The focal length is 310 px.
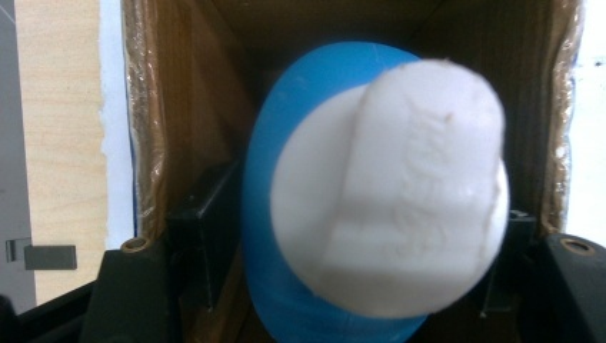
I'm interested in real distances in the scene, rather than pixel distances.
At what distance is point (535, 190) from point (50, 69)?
32.8 centimetres

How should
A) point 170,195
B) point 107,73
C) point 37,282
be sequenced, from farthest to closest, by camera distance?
point 37,282, point 107,73, point 170,195

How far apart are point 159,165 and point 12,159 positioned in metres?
0.289

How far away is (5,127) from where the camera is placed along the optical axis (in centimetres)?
26.4

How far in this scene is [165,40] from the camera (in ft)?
0.249

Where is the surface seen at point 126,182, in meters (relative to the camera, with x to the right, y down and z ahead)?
(-0.141, 0.008, 0.246)

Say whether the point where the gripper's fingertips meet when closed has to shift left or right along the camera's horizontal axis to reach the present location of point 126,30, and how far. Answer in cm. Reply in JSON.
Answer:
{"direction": "left", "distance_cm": 4.8}

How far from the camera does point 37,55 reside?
0.826ft

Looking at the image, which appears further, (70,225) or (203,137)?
(70,225)

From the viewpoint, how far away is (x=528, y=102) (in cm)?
6.9

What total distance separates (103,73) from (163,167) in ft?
0.736

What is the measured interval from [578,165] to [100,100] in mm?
371

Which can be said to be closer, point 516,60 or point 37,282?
point 516,60

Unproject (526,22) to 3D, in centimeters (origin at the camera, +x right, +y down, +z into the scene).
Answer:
(5.5, -3.7, 7.5)

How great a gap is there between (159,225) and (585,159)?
0.288 metres

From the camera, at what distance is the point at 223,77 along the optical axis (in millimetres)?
127

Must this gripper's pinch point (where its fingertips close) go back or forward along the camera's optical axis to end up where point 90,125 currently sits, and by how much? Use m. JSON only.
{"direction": "forward", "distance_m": 0.138}

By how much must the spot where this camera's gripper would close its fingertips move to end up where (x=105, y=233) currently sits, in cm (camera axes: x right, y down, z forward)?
(-17.4, 4.4, 14.2)

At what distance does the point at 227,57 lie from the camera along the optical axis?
133 mm

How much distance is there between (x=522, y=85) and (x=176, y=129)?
0.291 ft

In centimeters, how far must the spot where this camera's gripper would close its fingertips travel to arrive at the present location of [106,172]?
22.0

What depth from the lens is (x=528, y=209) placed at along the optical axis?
6.7cm

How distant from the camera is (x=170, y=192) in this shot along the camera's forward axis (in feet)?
0.226

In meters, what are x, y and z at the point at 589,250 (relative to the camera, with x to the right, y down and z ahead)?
(0.056, 0.016, 0.061)

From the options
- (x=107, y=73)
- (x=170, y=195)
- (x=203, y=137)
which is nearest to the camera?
(x=170, y=195)

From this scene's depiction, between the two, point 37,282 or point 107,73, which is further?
point 37,282

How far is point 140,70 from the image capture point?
0.225ft
